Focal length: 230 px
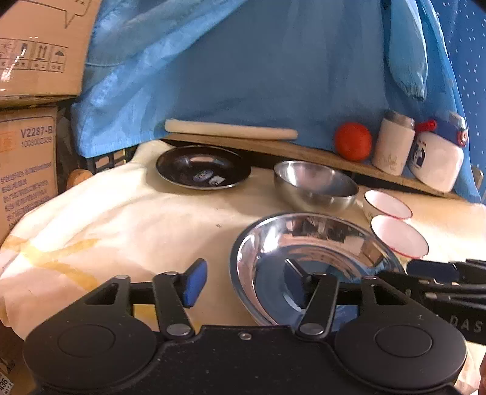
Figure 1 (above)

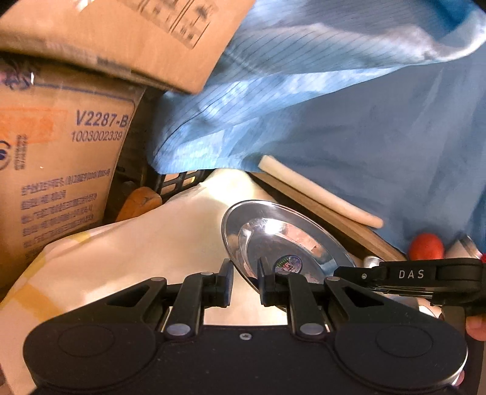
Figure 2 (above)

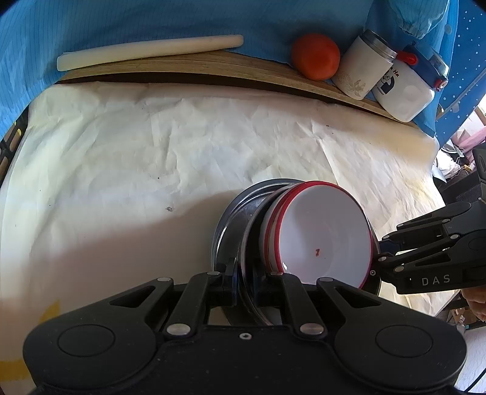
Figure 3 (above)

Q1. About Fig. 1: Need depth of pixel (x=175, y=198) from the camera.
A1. 301 millimeters from the camera.

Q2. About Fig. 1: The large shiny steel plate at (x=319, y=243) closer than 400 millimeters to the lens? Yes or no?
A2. Yes.

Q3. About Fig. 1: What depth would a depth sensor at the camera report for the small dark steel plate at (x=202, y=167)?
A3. Estimated at 408 millimeters.

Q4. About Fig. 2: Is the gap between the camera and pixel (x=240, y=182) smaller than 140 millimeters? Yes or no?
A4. No.

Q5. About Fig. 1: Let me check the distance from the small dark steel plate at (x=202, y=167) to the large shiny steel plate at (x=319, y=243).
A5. My estimate is 266 millimeters.

